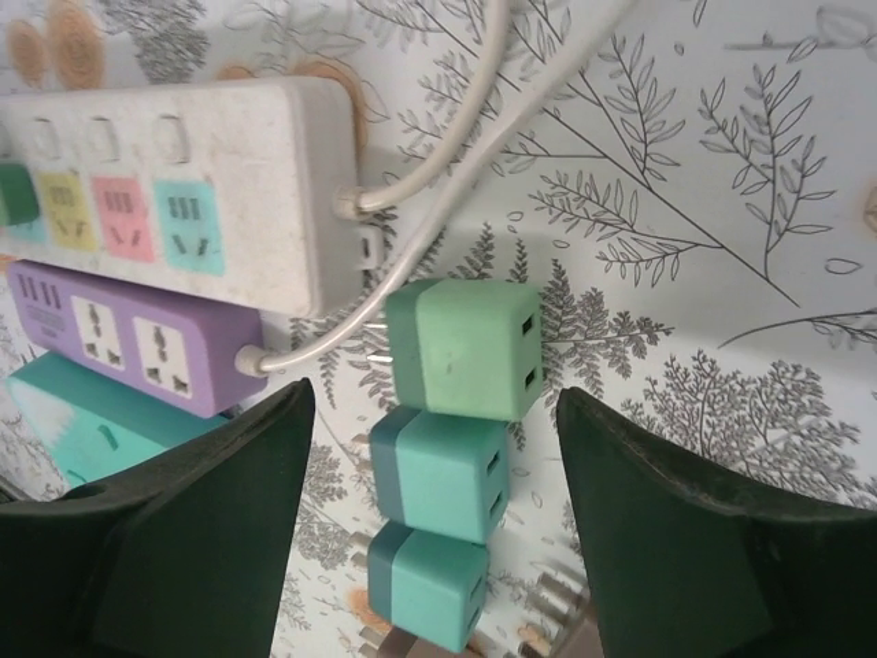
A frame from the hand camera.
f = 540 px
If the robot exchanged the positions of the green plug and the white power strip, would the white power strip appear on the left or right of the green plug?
Right
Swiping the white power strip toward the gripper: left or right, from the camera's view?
Right
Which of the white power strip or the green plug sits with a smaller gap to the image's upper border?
The white power strip
